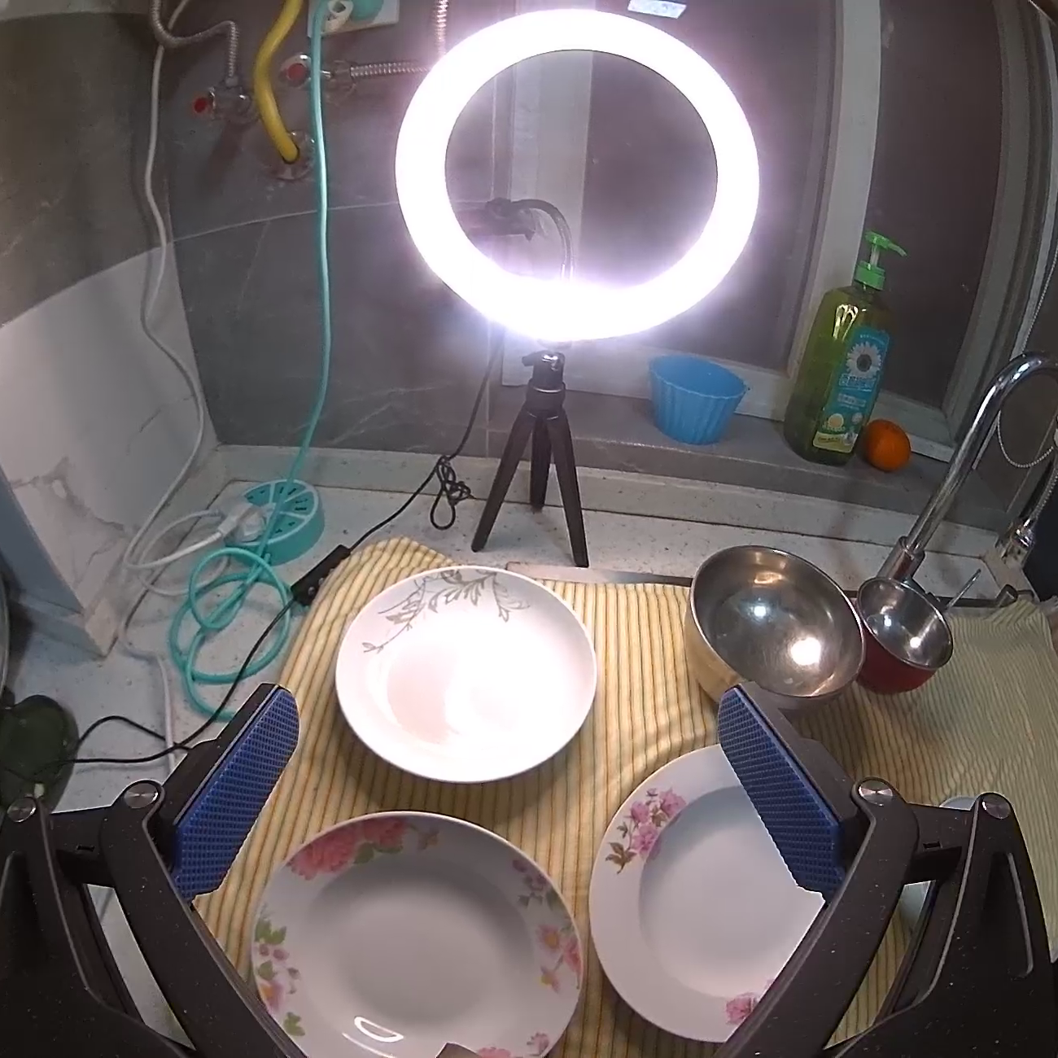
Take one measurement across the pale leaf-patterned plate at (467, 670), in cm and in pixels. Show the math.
True span ≈ 18.1 cm
Edges: (336, 674), (596, 674)
Span in the image = 596 - 336 = 260 px
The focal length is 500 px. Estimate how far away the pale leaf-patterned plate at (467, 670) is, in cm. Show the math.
Depth = focal length * true span / span in the image = 500 * 18.1 / 260 = 34.8 cm
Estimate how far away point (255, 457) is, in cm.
56.8
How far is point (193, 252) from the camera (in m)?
0.398
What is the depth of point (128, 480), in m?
0.409
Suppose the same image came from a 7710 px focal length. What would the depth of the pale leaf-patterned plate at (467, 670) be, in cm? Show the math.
Depth = focal length * true span / span in the image = 7710 * 18.1 / 260 = 536.7 cm
